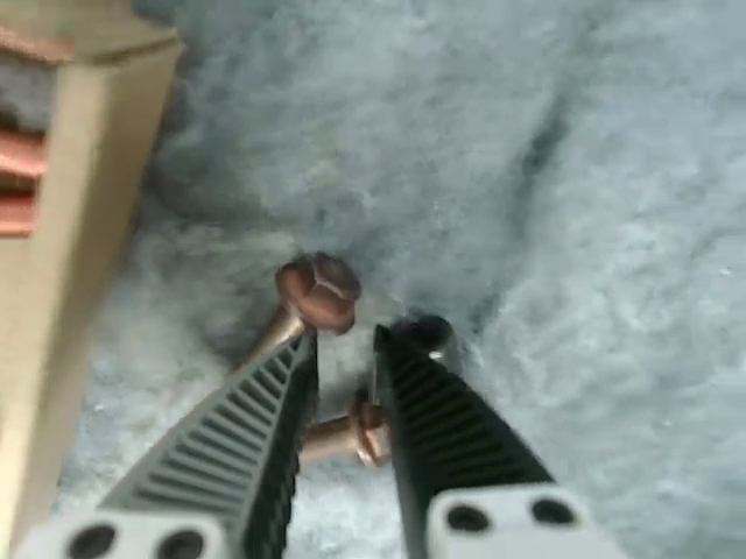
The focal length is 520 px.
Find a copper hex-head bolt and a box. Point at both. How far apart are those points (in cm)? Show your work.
Copper hex-head bolt: at (317, 285), depth ≈ 11.7 cm
Box: at (112, 58), depth ≈ 7.3 cm
Difference in the image plane ≈ 3.9 cm
Depth difference = 11.7 - 7.3 = 4.4 cm
Distance = √(difference in the image plane² + depth difference²) = √(3.9² + 4.4²) = 5.9 cm
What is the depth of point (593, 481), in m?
0.161
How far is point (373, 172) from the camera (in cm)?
11.0
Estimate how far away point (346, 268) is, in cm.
12.0
